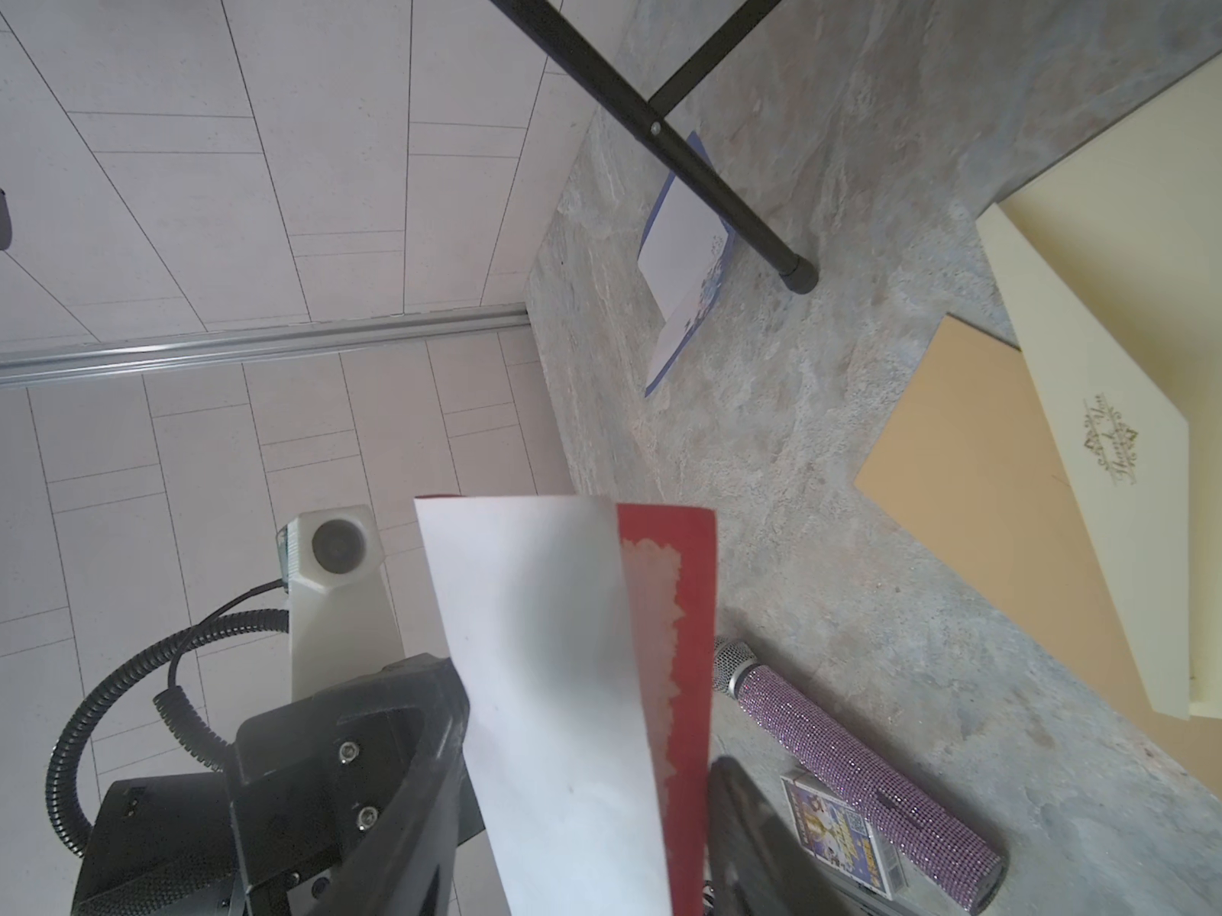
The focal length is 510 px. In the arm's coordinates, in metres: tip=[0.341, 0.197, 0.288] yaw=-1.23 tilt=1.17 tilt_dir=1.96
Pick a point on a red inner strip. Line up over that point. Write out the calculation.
Red inner strip: at (685, 635)
Spot straight below the gripper: (583, 776)
Error right in the picture ≈ 0.001 m
Error up in the picture ≈ 0.027 m
Picture right, in the arm's axes = (cos(yaw), sin(yaw)) = (cos(-1.23), sin(-1.23)) = (0.334, -0.942)
Picture up, in the arm's axes = (-sin(yaw), cos(yaw)) = (0.942, 0.334)
Move = error right × picture right + error up × picture up = 0.001 × (0.334, -0.942) + 0.027 × (0.942, 0.334) = (0.026, 0.008) m
New position = tip + move = (0.341, 0.197) + (0.026, 0.008) = (0.367, 0.205) m
Distance to move = √(0.026² + 0.008²) = 0.027 m
Lined up before the move (within 0.02 m)? 0.027 ≥ 0.02, so no
